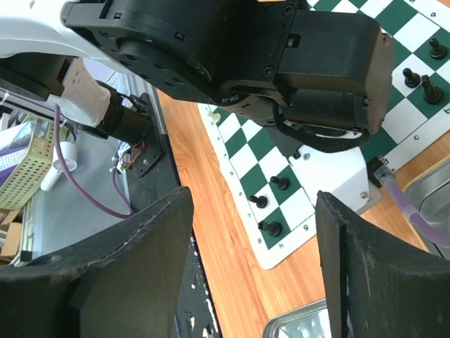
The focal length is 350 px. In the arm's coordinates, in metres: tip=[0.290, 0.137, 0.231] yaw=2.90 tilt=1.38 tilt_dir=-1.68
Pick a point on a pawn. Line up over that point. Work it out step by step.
Pawn: at (412, 79)
Where the gripper would land: (406, 262)
Gap right in the image ≈ 0.041 m
Gap up in the image ≈ 0.175 m
Image right, in the arm's axes = (cos(yaw), sin(yaw)) = (cos(2.90), sin(2.90)) = (-0.971, 0.239)
Image up, in the arm's axes = (-sin(yaw), cos(yaw)) = (-0.239, -0.971)
Move = gap right × image right + gap up × image up = 0.041 × (-0.971, 0.239) + 0.175 × (-0.239, -0.971) = (-0.082, -0.160) m
Target = tip + move = (0.290, 0.137) + (-0.082, -0.160) = (0.208, -0.023) m
Length of the move = √((-0.082)² + (-0.160)²) = 0.180 m
Lined up before moving (within 0.02 m)? 0.180 ≥ 0.02, so no
